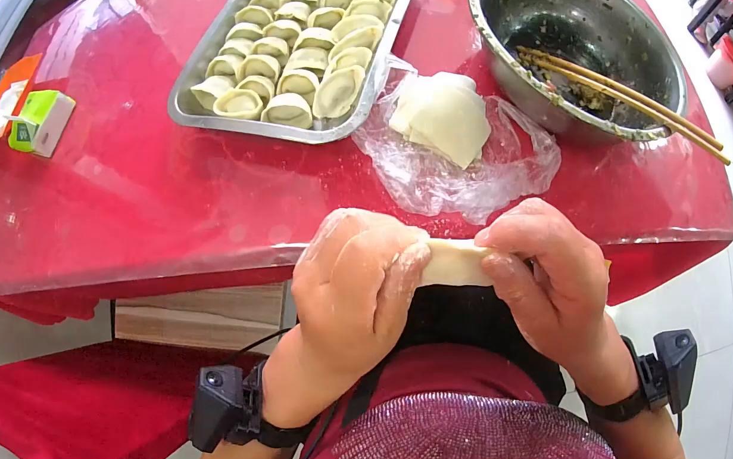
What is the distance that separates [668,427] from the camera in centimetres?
18.9

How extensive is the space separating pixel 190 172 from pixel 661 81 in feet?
1.64

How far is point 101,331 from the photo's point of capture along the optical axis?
871 mm

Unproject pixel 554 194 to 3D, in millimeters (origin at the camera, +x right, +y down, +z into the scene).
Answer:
(174, -37, 309)

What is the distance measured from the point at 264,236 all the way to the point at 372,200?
100 mm

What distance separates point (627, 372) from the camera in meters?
0.19

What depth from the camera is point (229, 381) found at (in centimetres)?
19.9

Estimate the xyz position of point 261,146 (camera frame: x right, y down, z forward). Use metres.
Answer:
(-0.100, -0.081, 0.339)

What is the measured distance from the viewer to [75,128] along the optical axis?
38.5 cm

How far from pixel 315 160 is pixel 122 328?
57.3 cm

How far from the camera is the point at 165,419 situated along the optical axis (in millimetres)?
248

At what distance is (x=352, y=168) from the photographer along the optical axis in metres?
0.33

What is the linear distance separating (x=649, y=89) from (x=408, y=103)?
0.27 metres

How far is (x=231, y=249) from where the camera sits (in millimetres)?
316

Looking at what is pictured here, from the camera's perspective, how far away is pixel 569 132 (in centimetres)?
32.2

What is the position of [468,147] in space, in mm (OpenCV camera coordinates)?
(88, -73, 307)
